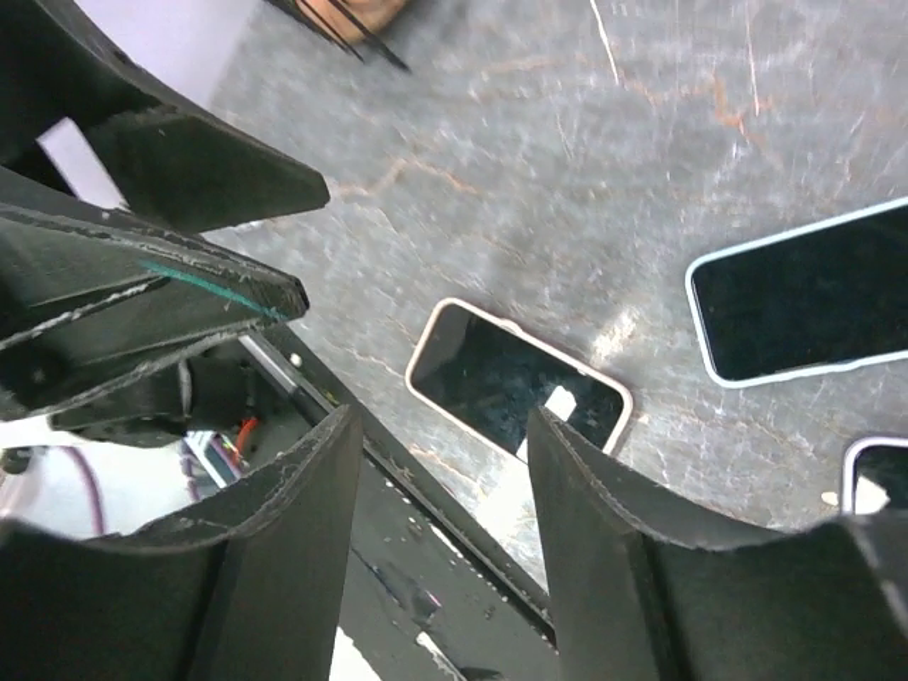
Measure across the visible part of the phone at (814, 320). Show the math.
Actual size ≈ 7.5 cm
Edge pixels: (793, 230), (827, 371)
Size in pixels = √((827 − 793)² + (371 − 230)²) = 145 px
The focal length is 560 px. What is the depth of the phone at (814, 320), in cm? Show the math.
Distance from the camera = focal length × actual size / size in pixels = 560 × 7.5 / 145 = 29.0 cm
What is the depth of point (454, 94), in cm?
42.4
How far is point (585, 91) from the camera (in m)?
0.371
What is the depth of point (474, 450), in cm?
38.2
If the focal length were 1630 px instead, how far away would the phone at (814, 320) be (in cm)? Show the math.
Distance from the camera = focal length × actual size / size in pixels = 1630 × 7.5 / 145 = 84.3 cm
